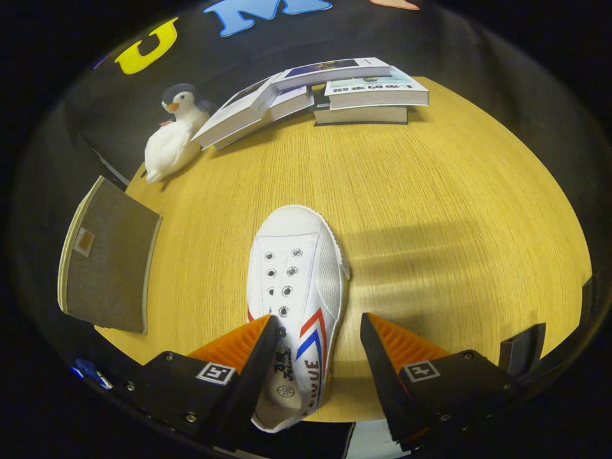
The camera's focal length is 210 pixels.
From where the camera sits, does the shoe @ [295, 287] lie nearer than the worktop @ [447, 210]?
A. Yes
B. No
A
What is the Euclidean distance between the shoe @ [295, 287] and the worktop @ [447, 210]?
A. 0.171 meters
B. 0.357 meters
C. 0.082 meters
A
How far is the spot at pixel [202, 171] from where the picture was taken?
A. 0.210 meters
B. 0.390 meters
B
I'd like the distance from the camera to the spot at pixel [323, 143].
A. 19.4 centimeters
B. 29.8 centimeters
B
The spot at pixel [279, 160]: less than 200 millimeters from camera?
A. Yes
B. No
B
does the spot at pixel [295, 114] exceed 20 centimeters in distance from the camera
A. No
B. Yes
B
